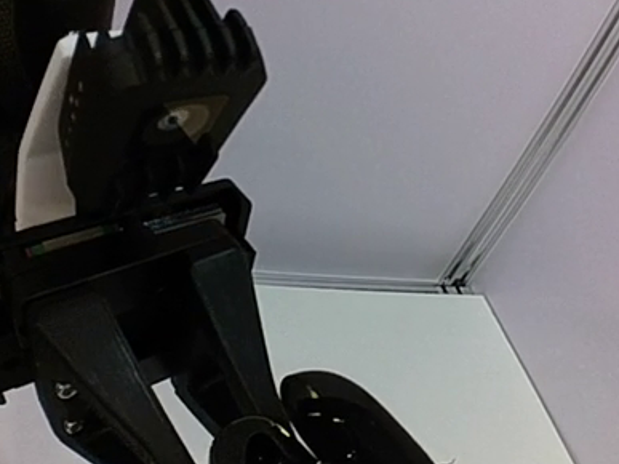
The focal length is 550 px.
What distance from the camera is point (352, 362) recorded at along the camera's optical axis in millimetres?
662

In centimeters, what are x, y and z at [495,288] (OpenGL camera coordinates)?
(29.3, -9.2, -82.9)

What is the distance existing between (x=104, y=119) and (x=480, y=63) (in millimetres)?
616

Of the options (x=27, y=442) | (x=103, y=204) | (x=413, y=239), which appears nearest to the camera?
(x=103, y=204)

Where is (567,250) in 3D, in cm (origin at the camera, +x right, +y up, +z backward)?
(35.4, -2.8, -69.6)

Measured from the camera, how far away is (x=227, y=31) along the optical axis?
0.324 feet

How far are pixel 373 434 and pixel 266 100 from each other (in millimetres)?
528

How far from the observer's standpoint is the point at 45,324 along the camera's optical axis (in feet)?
0.408

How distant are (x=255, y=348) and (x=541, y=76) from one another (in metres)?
0.653

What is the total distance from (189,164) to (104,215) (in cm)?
4.6

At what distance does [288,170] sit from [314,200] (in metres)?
0.065

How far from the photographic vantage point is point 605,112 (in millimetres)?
643

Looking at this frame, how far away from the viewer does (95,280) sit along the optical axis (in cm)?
14.0

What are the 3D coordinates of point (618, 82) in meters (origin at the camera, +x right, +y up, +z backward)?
(0.408, 0.199, -0.625)

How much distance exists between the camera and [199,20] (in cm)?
9.6

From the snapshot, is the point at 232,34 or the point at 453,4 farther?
the point at 453,4

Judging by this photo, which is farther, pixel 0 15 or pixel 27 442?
pixel 27 442

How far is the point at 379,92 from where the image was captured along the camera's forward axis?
0.629 metres

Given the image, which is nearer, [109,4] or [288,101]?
[109,4]

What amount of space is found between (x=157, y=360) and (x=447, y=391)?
0.566 meters

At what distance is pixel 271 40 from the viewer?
554 millimetres

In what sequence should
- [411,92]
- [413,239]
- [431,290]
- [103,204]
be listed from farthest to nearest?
[431,290]
[413,239]
[411,92]
[103,204]

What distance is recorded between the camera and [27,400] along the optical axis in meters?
0.477
